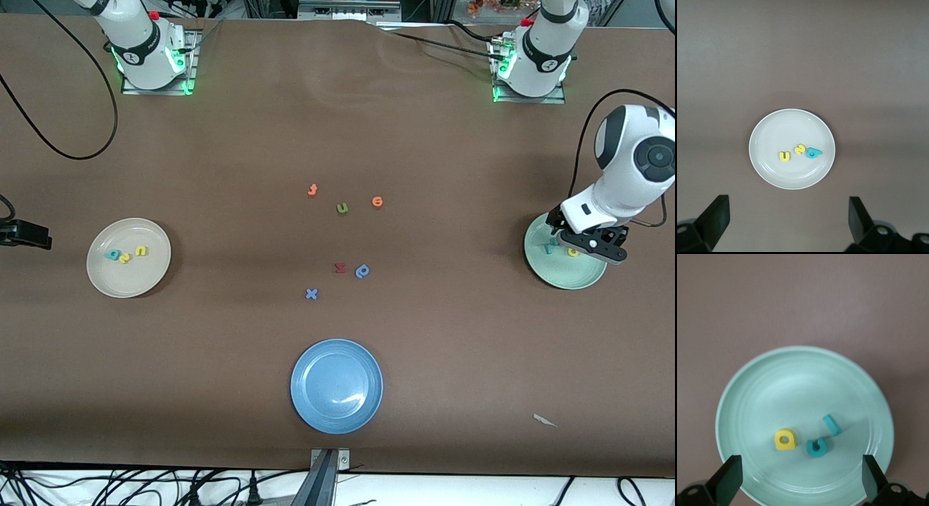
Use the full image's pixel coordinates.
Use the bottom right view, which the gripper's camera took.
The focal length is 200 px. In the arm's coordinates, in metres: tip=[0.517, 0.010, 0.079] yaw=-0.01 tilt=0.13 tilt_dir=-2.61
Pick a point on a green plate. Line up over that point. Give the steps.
Green plate: at (745, 390)
Spot straight below the gripper: (814, 423)
Error right in the picture ~ -0.078 m
Error up in the picture ~ 0.042 m
Picture right, in the arm's axes = (cos(yaw), sin(yaw)) = (cos(-0.01), sin(-0.01)) = (1.000, -0.010)
Picture up, in the arm's axes = (-sin(yaw), cos(yaw)) = (0.010, 1.000)
Move = error right * picture right + error up * picture up = -0.078 * (1.000, -0.010) + 0.042 * (0.010, 1.000) = (-0.078, 0.043) m
Goal = tip + move = (0.517, 0.010) + (-0.078, 0.043) = (0.439, 0.053) m
Distance to move = sqrt((-0.078)**2 + 0.043**2) = 0.089 m
Already lined up (within 0.02 m)? 0.089 >= 0.02, so no
